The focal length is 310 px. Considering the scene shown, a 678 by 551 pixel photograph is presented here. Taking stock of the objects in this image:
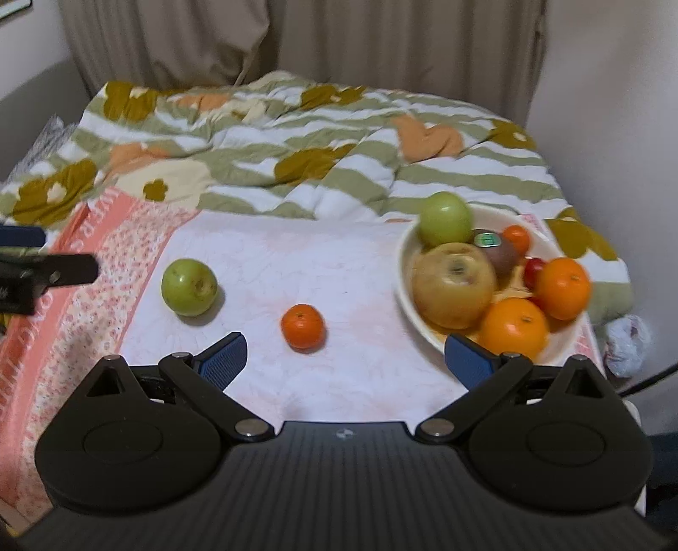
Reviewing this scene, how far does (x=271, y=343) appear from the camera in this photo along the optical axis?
0.258m

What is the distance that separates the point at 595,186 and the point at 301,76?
1.212 m

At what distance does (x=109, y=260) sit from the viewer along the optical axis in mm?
310

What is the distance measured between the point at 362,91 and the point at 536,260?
100.0 cm

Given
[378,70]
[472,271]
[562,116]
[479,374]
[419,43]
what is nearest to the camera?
[479,374]

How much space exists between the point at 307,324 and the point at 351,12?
49.98 inches

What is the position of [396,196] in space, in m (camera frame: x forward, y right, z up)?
(0.696, 0.120, 0.144)

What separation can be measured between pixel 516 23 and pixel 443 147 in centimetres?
81.0

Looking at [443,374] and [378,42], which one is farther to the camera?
[378,42]

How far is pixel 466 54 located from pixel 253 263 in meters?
1.313

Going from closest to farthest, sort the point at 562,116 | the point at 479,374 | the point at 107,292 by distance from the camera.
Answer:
the point at 479,374 < the point at 107,292 < the point at 562,116

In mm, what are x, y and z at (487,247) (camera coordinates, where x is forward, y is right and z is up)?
(273, 134, 12)

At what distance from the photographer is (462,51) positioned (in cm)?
105.5

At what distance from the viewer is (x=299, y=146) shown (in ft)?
2.671

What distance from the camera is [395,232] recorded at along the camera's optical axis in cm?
35.2

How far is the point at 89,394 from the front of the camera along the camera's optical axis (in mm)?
59

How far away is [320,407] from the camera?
0.733 feet

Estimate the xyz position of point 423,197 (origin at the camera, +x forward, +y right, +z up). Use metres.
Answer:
(0.694, 0.183, 0.144)

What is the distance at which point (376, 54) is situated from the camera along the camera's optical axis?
3.666ft

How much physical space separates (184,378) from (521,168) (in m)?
0.915

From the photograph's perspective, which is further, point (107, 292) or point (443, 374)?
point (107, 292)

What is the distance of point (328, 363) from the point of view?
0.248 meters

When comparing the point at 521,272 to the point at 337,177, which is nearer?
the point at 521,272
